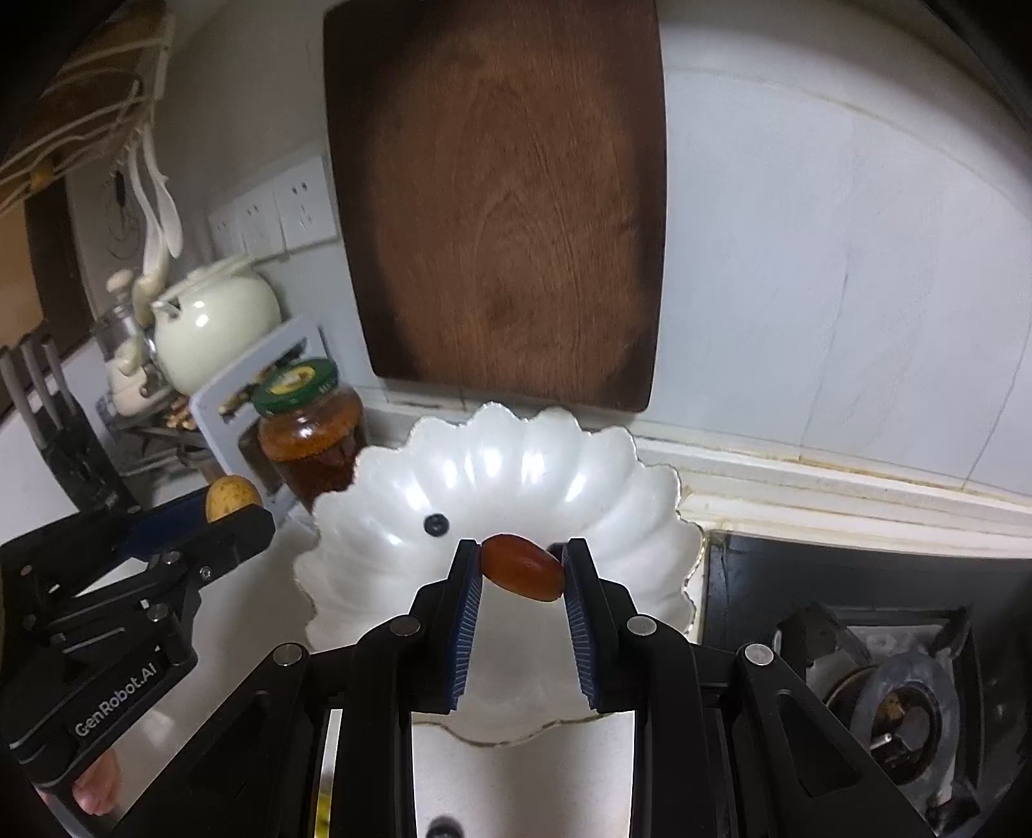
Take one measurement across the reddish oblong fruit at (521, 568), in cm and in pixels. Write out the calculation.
Real size ≈ 1.7 cm
Endpoints: (510, 592), (534, 543)
Size in pixels = sqrt((534 - 510)^2 + (592 - 543)^2) = 55 px
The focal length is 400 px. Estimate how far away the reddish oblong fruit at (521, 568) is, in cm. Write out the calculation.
Distance = focal length * real size / size in pixels = 400 * 1.7 / 55 = 12.4 cm
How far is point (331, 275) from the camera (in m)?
0.355
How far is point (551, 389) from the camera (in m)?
0.317
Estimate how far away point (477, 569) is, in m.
0.109
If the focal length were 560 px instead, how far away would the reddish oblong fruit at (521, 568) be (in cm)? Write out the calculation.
Distance = focal length * real size / size in pixels = 560 * 1.7 / 55 = 17.3 cm
